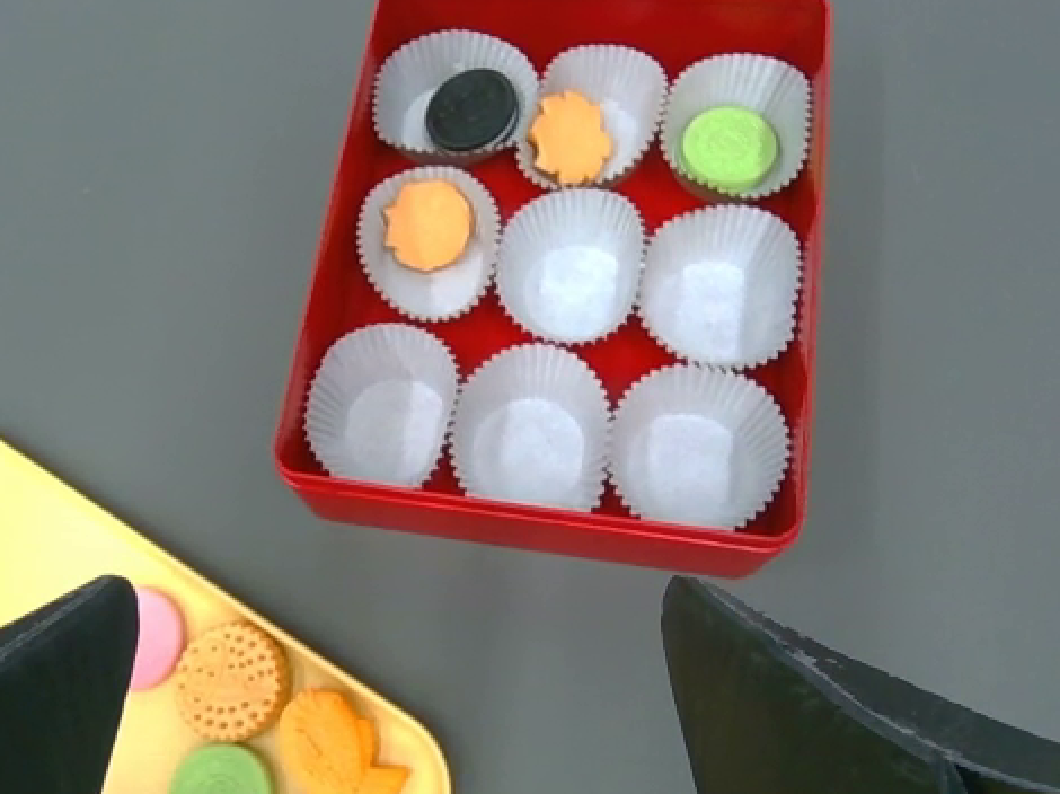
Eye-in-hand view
Give me the width of the small ridged orange cookie near (231, 671), please. I need it in meters. Round it. Just the number. Answer: 0.05
Range to the red box near (677, 21)? I need it in meters. Round it. Just the number. Answer: 0.41
what depth is the yellow tray at
I need it in meters. Round it. Just the number. Answer: 0.41
Please report the distance between the lens and the small ridged orange cookie near (231, 671). I need it in meters. Round it. Just the number. Answer: 0.37
